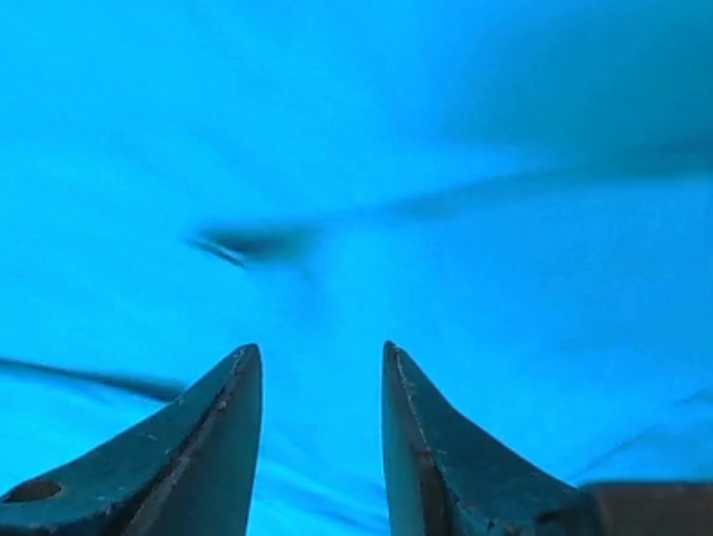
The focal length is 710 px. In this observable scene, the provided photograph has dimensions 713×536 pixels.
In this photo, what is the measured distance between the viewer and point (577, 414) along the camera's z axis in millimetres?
234

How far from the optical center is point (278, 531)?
0.960 ft

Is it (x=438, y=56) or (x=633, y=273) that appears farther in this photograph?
(x=633, y=273)

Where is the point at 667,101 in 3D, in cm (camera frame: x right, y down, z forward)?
(7.7, -4.1, 17.5)

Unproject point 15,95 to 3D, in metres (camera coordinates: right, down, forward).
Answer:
(-0.099, -0.050, 0.202)

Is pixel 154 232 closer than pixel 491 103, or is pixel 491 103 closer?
pixel 491 103

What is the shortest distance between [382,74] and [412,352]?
91 millimetres

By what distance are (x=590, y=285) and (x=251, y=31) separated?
4.66 inches

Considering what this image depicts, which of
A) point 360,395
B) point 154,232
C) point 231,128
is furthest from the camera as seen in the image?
point 360,395

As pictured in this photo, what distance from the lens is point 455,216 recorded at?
201 millimetres

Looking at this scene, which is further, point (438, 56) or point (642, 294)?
point (642, 294)

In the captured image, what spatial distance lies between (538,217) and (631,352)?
0.182 ft

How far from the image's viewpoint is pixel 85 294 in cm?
23.8

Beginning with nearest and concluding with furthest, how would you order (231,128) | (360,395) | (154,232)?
(231,128)
(154,232)
(360,395)

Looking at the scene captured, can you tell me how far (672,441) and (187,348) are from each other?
0.167 metres

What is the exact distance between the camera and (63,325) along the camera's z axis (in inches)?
9.72

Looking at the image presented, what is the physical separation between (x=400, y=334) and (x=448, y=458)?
14.0cm

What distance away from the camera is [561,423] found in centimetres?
23.7

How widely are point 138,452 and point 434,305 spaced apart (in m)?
0.141

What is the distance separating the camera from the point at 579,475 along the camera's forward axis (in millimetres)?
248

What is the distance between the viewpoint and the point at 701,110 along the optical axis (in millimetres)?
175

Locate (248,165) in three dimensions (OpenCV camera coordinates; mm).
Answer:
(-31, -29, 203)

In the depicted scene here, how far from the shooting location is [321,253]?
215 millimetres
